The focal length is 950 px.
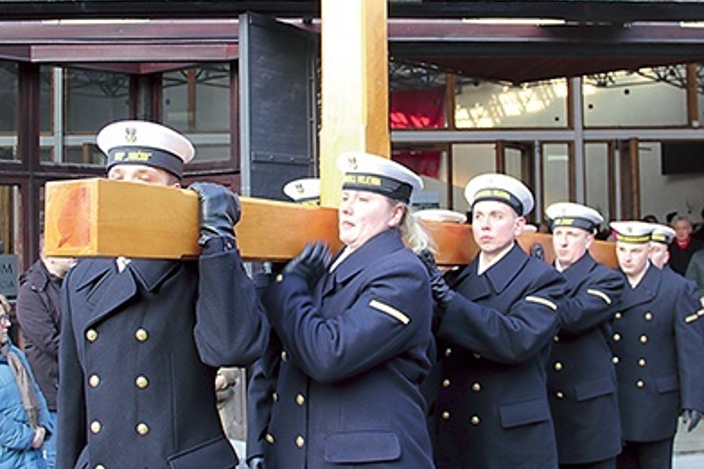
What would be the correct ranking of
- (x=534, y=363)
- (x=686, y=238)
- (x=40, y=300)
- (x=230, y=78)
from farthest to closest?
(x=686, y=238) > (x=230, y=78) > (x=40, y=300) > (x=534, y=363)

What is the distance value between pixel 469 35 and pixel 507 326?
12.7 ft

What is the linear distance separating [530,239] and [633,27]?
11.1 feet

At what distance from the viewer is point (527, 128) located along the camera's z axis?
1079 centimetres

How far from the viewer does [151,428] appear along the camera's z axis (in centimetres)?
254

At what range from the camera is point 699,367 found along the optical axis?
5431 mm

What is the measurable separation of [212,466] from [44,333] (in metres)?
3.26

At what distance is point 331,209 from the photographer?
2985 mm

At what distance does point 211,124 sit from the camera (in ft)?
25.7

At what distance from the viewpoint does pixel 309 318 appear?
2576mm

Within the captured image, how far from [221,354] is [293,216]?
0.52m

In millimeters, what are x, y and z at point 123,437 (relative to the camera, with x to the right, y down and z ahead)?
(-616, 545, 2553)

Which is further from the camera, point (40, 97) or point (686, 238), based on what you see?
point (686, 238)

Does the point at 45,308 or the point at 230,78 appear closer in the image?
the point at 45,308

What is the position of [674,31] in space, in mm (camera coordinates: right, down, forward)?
(2396, -1509, 7046)

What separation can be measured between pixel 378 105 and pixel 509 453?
4.76 feet

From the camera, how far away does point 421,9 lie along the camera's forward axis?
229 inches

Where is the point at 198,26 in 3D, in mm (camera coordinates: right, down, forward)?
(-1108, -1504, 6812)

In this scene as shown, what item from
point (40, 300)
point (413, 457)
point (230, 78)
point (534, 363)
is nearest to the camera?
point (413, 457)

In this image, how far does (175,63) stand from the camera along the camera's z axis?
305 inches

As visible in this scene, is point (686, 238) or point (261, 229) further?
point (686, 238)

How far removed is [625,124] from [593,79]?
0.67m

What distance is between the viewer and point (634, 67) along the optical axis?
824 cm
